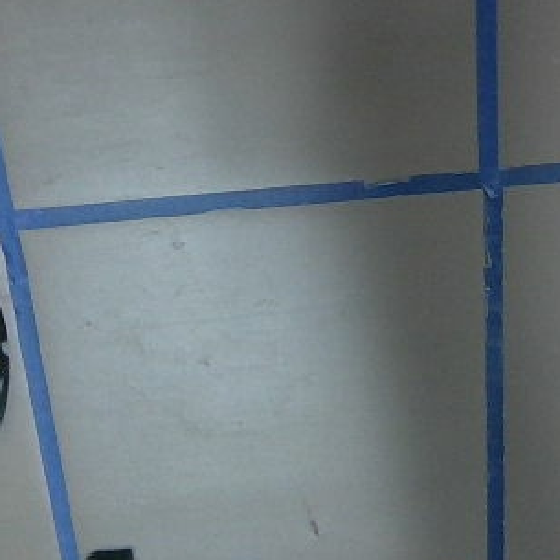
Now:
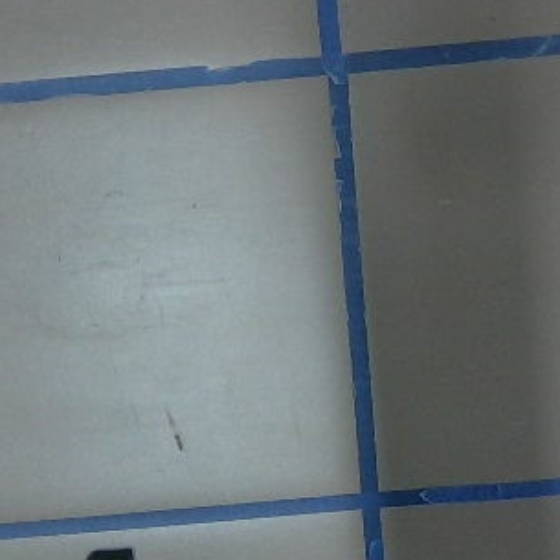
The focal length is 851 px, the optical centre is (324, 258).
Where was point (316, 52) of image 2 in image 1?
[474, 167]
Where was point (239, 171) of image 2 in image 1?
[389, 280]
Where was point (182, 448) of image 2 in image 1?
[317, 533]
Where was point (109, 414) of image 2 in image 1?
[249, 504]
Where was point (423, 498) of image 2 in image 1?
out of view
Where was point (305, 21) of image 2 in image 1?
[464, 137]
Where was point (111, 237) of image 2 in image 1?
[258, 343]
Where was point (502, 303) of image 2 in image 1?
out of view
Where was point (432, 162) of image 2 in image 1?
out of view
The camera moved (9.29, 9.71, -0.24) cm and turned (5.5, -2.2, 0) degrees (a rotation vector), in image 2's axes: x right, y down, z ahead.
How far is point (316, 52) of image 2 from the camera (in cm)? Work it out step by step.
In image 1: (474, 167)
Lens distortion: small
Without the rotation = (474, 167) rotated by (-5.5, 2.2, 0) degrees = (507, 249)
Disparity in y = 249 − 52 = 197 px
Pixels from centre = 249 − 258 = -9 px
Depth = (focal length × move down − pixels from centre × move ahead) / disparity = (851 × 9.71 − (-9) × (-0.24)) / 197 = (8263.21 − 2.16) / 197 = 8261.05 / 197 = 41.9 cm
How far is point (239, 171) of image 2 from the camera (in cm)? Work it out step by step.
In image 1: (389, 280)
Lens distortion: small
Without the rotation = (389, 280) rotated by (-5.5, 2.2, 0) degrees = (423, 362)
Disparity in y = 362 − 171 = 191 px
Pixels from centre = 362 − 258 = 104 px
Depth = (focal length × move down − pixels from centre × move ahead) / disparity = (851 × 9.71 − 104 × (-0.24)) / 191 = (8263.21 − (-24.96)) / 191 = 8288.17 / 191 = 43.4 cm
